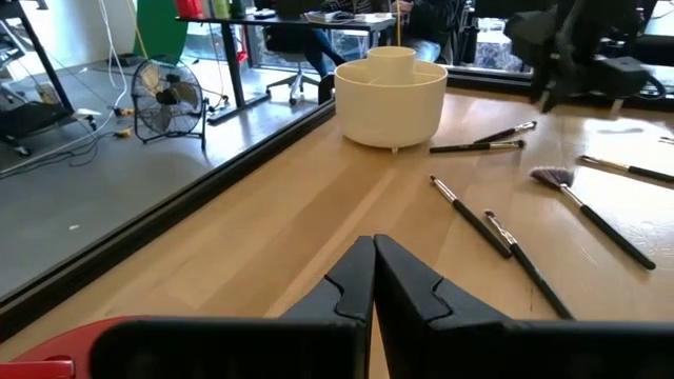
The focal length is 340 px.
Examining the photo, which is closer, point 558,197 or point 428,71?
point 558,197

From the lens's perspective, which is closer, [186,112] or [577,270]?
[577,270]

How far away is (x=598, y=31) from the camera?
1.257 ft

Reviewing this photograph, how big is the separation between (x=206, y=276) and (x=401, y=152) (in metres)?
0.292

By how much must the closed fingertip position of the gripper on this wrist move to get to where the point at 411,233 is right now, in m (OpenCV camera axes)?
(0.056, 0.019, 0.209)

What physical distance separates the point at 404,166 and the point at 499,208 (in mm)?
124

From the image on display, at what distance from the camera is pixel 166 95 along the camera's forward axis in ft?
7.783

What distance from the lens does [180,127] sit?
8.249ft

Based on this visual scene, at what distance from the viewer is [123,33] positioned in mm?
4101

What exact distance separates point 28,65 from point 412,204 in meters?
4.066

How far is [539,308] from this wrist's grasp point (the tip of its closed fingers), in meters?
0.203

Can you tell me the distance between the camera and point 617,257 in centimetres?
28.7

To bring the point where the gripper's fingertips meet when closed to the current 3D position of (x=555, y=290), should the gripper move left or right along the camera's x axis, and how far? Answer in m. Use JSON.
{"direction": "right", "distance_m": 0.155}

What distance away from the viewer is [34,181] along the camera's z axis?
2.120m

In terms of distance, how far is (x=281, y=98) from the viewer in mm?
3330

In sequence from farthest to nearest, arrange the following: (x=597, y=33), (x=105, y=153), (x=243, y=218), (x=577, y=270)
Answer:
(x=105, y=153), (x=597, y=33), (x=243, y=218), (x=577, y=270)

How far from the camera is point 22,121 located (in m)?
2.420

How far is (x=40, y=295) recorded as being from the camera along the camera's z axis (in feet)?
0.829

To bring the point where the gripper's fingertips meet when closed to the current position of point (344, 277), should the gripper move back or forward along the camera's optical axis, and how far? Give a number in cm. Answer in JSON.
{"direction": "back", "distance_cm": 3.6}

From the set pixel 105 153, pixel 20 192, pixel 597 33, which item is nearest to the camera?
pixel 597 33

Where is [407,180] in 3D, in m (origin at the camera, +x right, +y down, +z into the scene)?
(0.077, -0.014, 0.396)

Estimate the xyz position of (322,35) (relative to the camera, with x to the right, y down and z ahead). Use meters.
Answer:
(-0.137, -1.231, 2.658)

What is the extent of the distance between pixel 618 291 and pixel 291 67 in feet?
12.366

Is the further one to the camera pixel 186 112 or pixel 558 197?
pixel 186 112

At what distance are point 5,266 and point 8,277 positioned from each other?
0.084 m

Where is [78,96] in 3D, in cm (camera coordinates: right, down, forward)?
(-256.2, -94.3, 330.1)

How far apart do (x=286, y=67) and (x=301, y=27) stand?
1.799m
